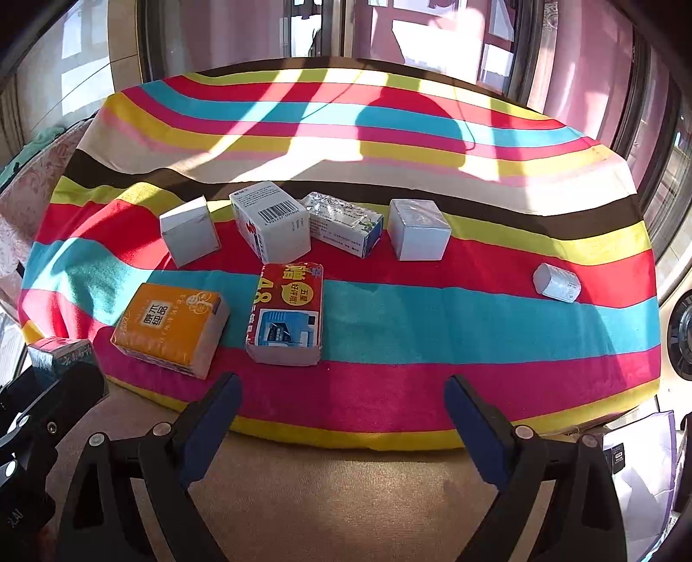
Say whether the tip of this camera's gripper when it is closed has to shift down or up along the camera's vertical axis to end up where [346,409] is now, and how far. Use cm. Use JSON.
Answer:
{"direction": "down", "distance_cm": 2.5}

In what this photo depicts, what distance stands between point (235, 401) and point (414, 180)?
31.2 centimetres

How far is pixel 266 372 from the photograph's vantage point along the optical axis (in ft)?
0.496

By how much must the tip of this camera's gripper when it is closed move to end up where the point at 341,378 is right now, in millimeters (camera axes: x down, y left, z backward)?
(10, 1, -22)

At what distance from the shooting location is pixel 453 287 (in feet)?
0.647

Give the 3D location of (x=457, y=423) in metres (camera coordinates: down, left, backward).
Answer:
(0.048, -0.046, -0.089)

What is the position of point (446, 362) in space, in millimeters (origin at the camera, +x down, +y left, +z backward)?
(41, -68, -159)

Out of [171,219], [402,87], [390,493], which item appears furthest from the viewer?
[402,87]

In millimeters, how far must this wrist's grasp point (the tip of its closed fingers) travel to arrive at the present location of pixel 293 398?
37

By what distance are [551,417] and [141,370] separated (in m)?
0.290

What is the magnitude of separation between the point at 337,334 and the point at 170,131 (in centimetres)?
42.8

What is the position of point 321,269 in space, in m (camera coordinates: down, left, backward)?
(-0.018, 0.012, -0.165)

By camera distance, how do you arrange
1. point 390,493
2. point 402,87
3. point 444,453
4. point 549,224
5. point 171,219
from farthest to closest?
point 402,87
point 549,224
point 171,219
point 444,453
point 390,493

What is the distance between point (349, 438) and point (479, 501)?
8.5 centimetres

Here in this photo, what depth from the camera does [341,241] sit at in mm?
210

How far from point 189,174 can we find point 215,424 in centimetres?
33.1

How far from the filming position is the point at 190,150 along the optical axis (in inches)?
12.28

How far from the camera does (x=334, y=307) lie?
182 millimetres

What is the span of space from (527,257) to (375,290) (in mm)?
180

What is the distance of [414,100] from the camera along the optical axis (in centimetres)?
38.2

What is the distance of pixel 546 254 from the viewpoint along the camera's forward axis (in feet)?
0.781

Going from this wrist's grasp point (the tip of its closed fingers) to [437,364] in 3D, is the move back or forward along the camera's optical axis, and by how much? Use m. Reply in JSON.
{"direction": "forward", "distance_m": 0.029}

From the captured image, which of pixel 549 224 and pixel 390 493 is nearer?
pixel 390 493

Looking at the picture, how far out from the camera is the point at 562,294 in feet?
0.604

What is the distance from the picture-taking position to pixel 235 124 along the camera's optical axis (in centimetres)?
35.3

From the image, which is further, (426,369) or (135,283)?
(135,283)

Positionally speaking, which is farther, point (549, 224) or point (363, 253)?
point (549, 224)
